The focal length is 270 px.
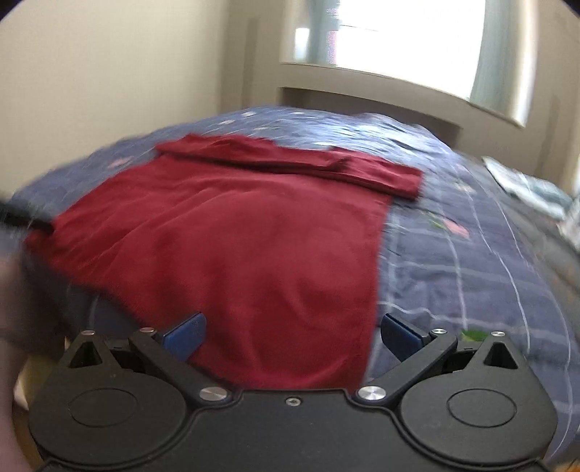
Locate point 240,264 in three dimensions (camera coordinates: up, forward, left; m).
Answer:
(-0.011, 0.192, 0.038)

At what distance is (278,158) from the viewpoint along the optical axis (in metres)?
0.463

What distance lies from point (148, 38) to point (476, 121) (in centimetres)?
223.7

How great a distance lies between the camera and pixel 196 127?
755 mm

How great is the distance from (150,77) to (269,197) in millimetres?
1654

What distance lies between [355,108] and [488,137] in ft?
3.449

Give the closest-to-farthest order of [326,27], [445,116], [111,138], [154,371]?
[154,371] < [111,138] < [445,116] < [326,27]

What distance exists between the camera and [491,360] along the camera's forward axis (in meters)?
0.070

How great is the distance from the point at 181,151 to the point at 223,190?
0.701ft

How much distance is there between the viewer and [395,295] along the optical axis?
0.192m

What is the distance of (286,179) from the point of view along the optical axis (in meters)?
0.352

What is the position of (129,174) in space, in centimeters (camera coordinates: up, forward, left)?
(11.7, 35.6, 25.8)

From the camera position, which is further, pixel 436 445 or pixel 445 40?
pixel 445 40

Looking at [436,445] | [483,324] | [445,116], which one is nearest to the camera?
[436,445]

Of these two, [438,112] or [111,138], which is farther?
[438,112]

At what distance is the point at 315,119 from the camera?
107.5 centimetres

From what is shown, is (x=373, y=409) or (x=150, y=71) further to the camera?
(x=150, y=71)

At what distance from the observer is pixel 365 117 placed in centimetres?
123.5

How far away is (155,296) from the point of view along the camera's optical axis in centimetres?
15.4

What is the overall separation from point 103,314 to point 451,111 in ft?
6.840

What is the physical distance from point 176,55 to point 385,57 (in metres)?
1.747

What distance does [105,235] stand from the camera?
8.65 inches

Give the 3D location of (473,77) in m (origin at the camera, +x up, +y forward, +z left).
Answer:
(1.456, 1.576, -1.528)
